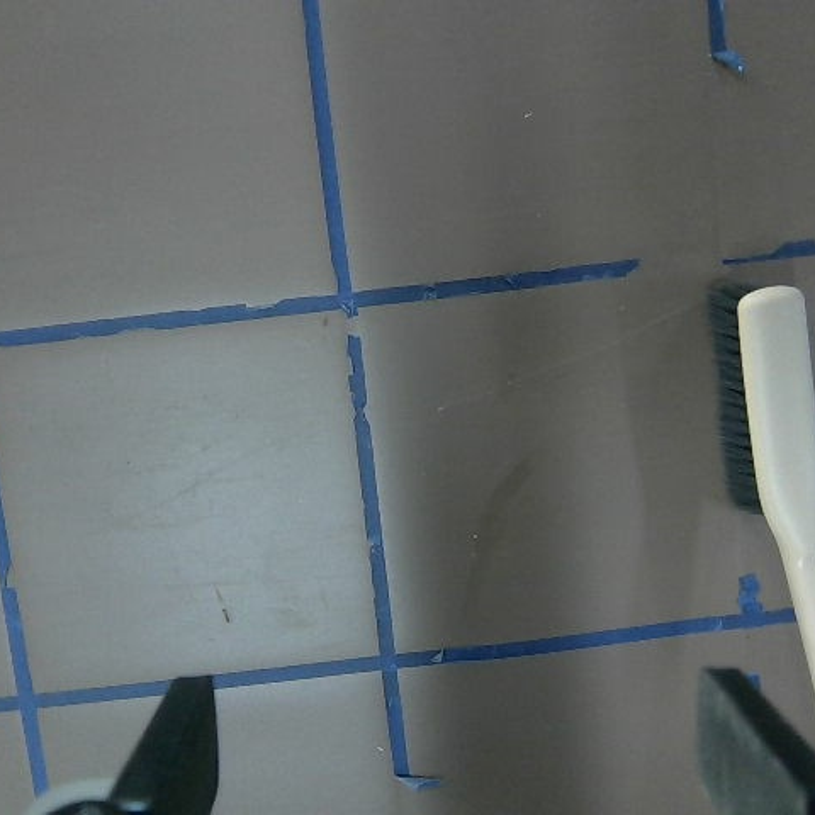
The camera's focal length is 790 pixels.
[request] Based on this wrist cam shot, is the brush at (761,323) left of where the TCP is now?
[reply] No
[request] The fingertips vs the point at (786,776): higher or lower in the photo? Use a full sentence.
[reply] In the photo, the fingertips appear higher than the point at (786,776).
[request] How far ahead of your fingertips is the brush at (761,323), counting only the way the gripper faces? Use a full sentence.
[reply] Counting only the direction the gripper points, the brush at (761,323) is ahead of the jaw tips by 11.5 in.
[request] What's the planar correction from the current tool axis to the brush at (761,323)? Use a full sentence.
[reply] To line the gripper up with the brush at (761,323) in its own frame, it should move 7.6 in right and 2.9 in up.
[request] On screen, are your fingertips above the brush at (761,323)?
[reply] No.
